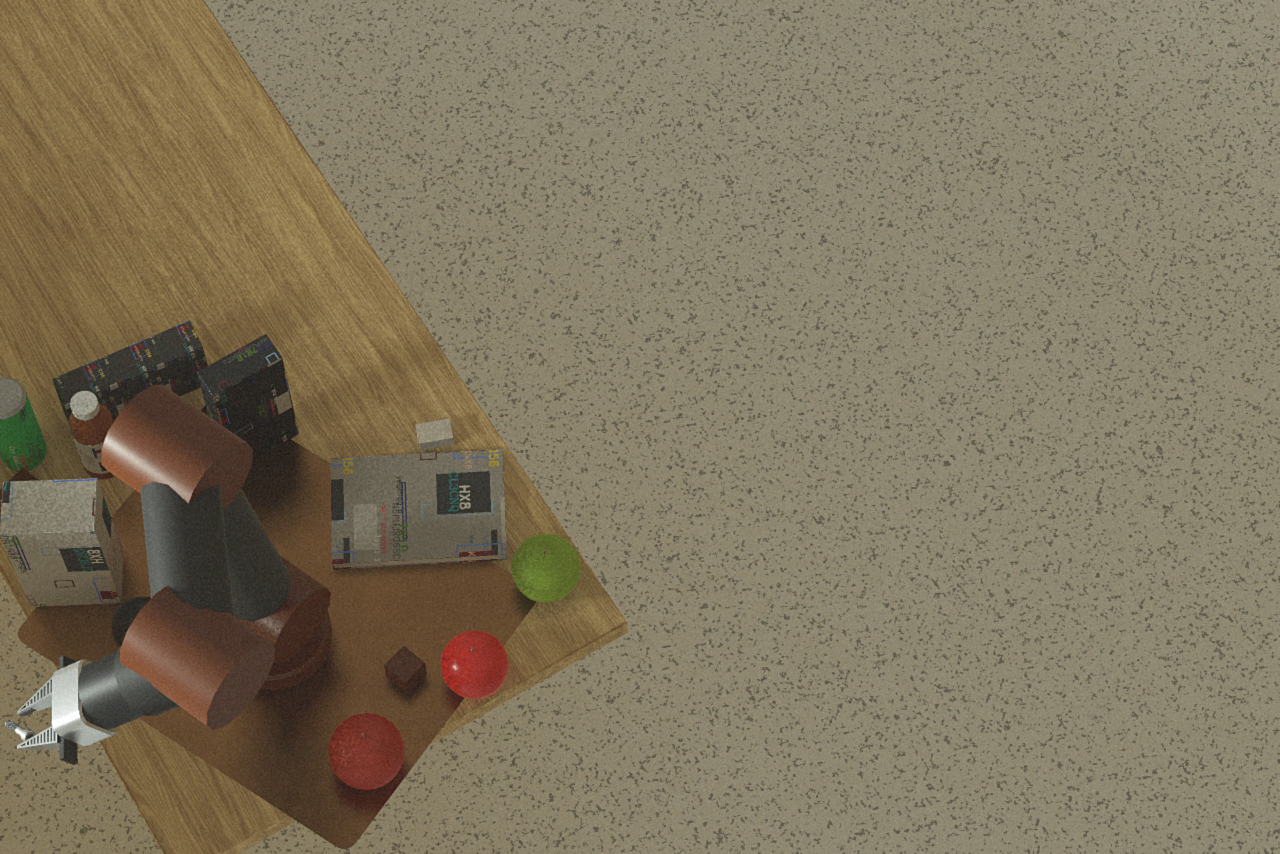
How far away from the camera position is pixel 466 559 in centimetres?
335.8

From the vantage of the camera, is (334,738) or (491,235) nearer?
(334,738)

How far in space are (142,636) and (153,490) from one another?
0.143 m

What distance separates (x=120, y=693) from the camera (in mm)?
2782

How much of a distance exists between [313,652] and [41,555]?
0.310m

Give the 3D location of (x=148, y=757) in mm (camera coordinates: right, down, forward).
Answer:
(-532, 358, 3252)

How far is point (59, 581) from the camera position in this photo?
3.283m

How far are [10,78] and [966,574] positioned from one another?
141.0 centimetres

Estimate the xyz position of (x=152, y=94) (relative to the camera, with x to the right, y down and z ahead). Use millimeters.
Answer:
(-594, -405, 3662)

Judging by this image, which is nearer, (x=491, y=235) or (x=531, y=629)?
(x=531, y=629)

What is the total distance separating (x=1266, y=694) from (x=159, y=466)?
1752mm

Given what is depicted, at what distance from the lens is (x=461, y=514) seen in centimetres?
337.3

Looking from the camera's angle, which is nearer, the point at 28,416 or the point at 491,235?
the point at 28,416

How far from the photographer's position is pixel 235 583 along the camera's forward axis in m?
3.068

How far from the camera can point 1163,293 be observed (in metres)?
4.246

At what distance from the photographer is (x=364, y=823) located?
126.58 inches

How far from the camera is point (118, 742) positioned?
3.261 metres

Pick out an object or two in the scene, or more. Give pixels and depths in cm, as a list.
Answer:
- box (138, 370): 338.2 cm
